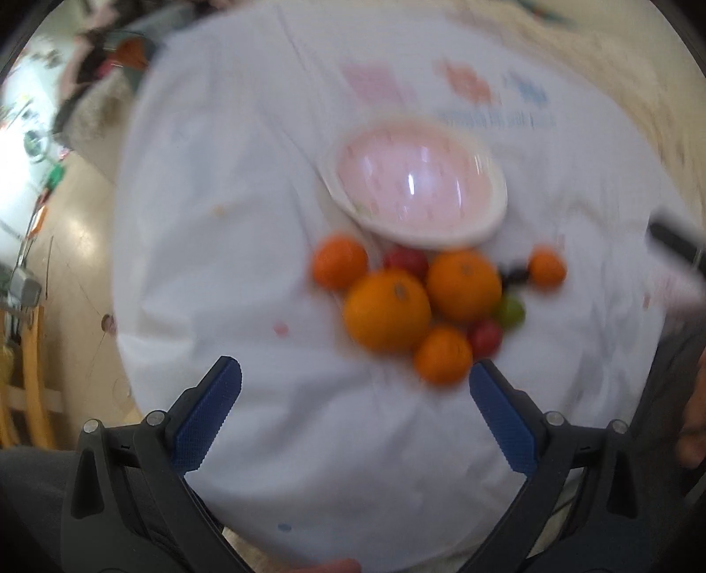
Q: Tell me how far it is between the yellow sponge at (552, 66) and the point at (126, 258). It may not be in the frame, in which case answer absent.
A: absent
Q: Depth of the pink strawberry-print bowl from the viewer? It may not be in the frame, in which case answer absent.
A: 28.8cm
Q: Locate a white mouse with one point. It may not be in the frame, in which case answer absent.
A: absent
Q: need distance the point at (238, 72) to the point at (181, 154)
A: 22.6cm
